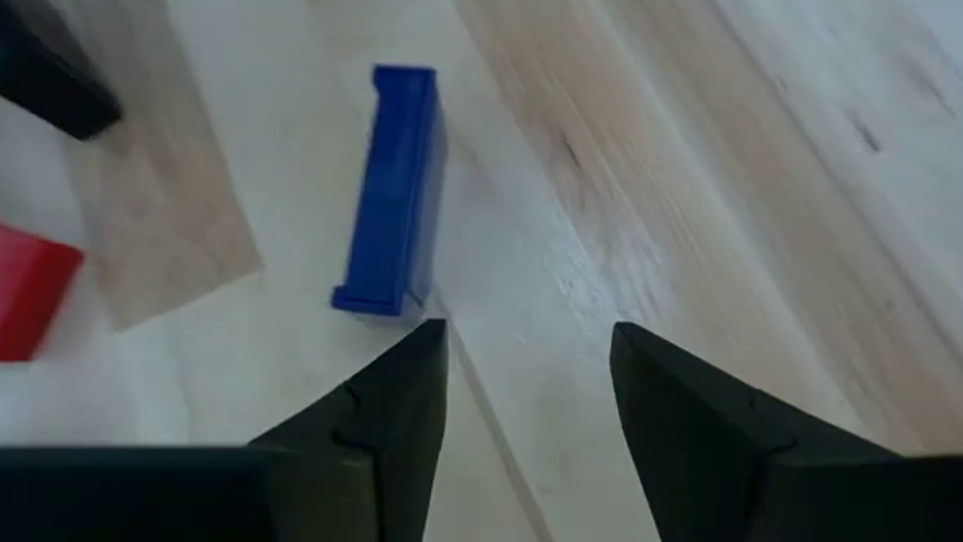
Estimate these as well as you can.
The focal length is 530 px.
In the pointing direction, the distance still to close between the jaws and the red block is 3.4 centimetres.
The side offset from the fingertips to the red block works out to 13.5 centimetres to the left.
